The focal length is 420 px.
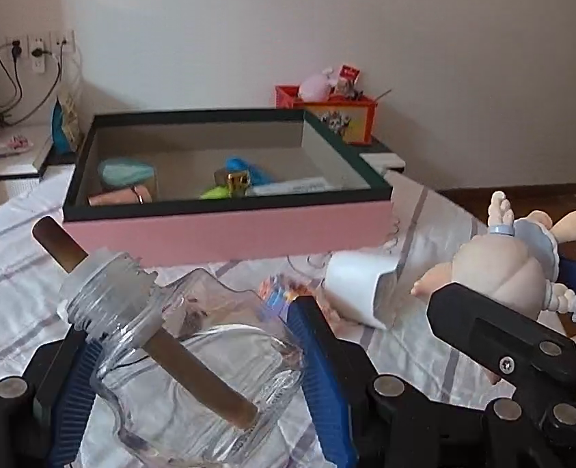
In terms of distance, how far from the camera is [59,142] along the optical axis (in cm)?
118.8

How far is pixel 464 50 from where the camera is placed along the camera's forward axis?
1.694 metres

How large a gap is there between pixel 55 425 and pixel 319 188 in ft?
1.149

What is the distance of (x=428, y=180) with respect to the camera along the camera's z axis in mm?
2001

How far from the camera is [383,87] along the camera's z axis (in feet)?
5.464

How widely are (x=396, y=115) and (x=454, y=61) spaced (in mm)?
397

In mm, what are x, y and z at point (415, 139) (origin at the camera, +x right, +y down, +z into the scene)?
(597, -417, 1847)

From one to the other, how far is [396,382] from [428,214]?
38.9 cm

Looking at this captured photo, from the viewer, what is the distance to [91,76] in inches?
50.40

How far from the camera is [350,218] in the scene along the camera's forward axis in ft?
1.206

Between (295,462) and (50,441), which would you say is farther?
(295,462)

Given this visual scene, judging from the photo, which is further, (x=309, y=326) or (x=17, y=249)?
(x=17, y=249)

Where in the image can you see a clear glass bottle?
[199, 384]

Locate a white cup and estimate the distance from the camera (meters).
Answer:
[357,288], 0.296 meters

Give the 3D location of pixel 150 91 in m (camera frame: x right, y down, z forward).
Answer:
(-0.479, -0.508, 1.382)

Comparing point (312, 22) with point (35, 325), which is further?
point (312, 22)

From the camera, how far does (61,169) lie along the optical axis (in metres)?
1.122

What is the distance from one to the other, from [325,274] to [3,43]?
56.24 inches

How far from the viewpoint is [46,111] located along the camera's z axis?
1.265 m
